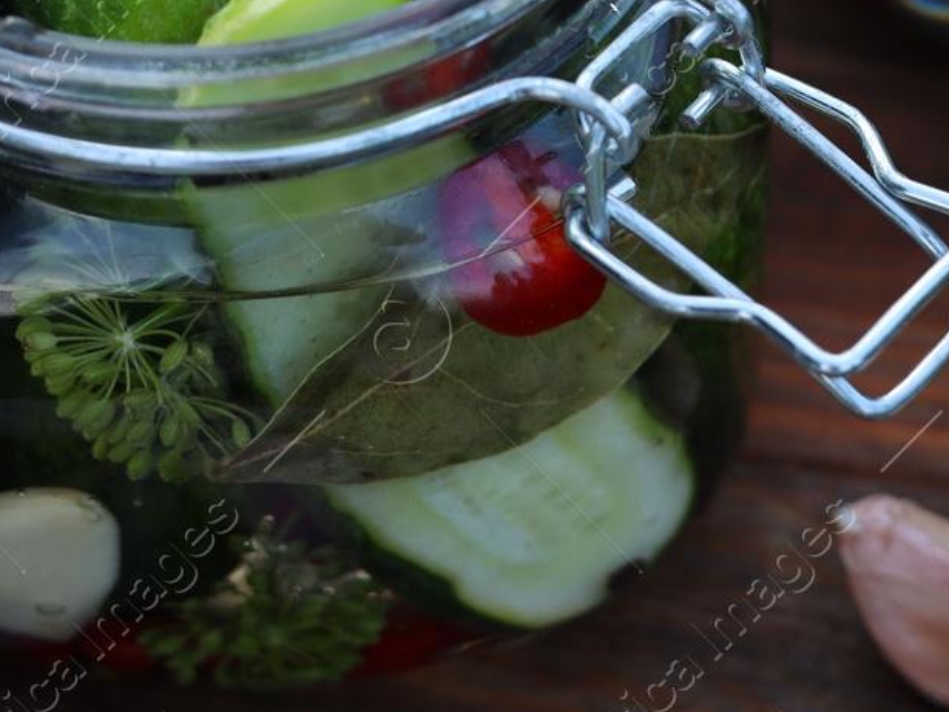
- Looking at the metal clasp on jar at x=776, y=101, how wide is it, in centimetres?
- Probably around 2.8 cm.
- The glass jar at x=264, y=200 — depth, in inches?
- Approximately 13.6 in.
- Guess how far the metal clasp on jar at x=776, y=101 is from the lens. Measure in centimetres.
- I'd estimate 35.4 cm.
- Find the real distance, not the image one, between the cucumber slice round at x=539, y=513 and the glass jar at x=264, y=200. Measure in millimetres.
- roughly 52 mm
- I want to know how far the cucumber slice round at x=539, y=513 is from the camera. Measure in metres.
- Depth: 0.373 m.
